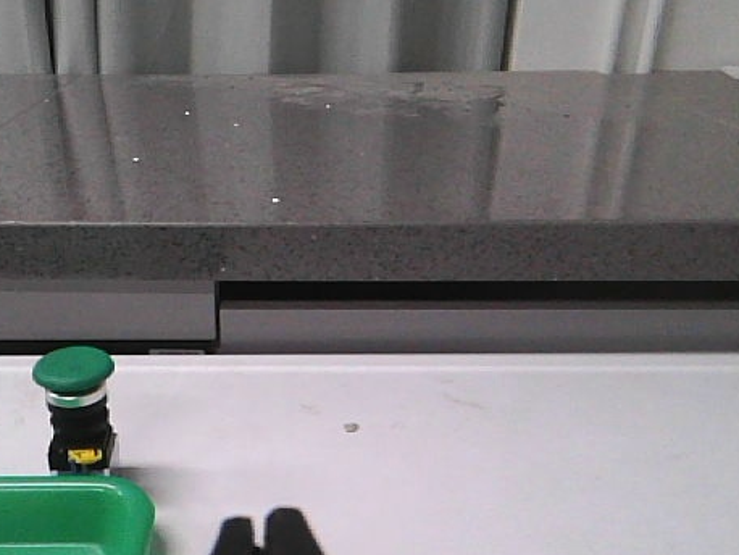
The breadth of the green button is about 3.7 cm.
